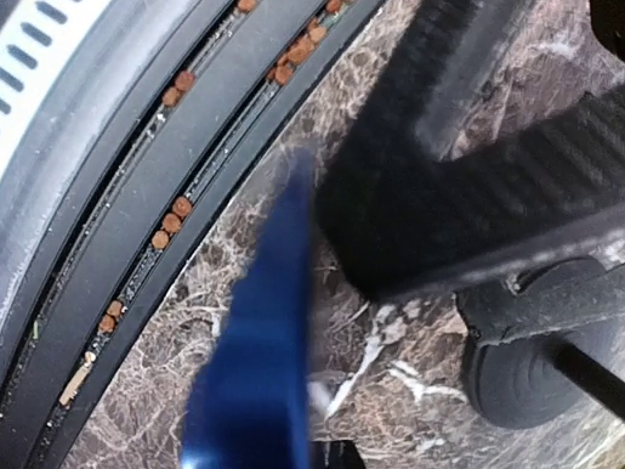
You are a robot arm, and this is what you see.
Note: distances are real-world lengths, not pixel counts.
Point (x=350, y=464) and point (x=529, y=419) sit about 184 mm from each other.
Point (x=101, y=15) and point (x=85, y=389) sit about 170 mm from each other.
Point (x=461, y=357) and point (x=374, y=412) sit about 54 mm from each other.
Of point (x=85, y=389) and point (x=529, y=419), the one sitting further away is point (x=529, y=419).
